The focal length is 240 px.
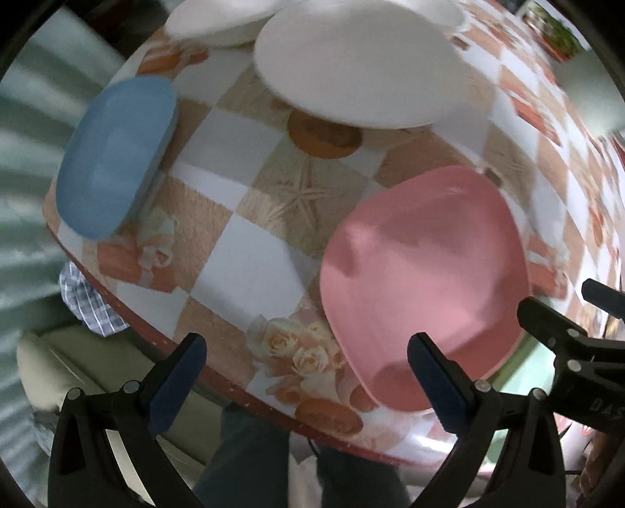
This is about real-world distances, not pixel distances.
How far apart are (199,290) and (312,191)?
3.53 inches

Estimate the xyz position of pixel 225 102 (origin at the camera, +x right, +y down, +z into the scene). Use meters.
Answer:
(-0.057, -0.111, 0.130)

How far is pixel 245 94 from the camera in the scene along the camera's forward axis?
0.13 metres

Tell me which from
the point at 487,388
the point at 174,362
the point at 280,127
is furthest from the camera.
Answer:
the point at 280,127

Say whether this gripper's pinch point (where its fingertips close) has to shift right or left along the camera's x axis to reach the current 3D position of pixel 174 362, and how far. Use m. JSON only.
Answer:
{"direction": "left", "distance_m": 0.052}

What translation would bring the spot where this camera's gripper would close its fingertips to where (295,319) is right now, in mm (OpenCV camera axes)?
(-7, -3, 4)

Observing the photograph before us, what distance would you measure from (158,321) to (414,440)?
0.21 m

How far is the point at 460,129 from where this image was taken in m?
0.12

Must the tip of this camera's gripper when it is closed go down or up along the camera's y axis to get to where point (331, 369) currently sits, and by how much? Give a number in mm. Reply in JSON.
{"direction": "down", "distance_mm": 28}

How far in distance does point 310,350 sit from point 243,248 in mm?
70

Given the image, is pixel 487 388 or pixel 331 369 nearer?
pixel 487 388

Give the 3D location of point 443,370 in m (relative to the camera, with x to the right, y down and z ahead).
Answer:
(0.048, 0.037, 0.069)

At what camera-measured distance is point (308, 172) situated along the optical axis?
5.15 inches

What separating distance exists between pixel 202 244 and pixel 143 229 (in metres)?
0.05

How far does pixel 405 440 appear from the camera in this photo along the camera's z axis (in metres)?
0.14

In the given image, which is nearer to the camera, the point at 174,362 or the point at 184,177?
the point at 174,362

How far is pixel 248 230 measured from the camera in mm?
134

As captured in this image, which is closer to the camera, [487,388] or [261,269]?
[487,388]

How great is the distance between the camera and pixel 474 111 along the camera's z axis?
0.389 feet

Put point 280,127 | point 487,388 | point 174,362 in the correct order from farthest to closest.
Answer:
point 280,127
point 174,362
point 487,388

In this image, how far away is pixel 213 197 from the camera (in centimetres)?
13.4

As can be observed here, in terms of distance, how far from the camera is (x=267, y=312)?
0.444 feet

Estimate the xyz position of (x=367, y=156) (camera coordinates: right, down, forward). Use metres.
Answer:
(0.035, -0.064, 0.128)

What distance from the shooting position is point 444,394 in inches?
2.53

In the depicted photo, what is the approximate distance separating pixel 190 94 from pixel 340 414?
0.25m

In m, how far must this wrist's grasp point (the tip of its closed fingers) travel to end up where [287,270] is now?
0.03

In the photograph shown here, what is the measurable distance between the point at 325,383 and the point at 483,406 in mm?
102
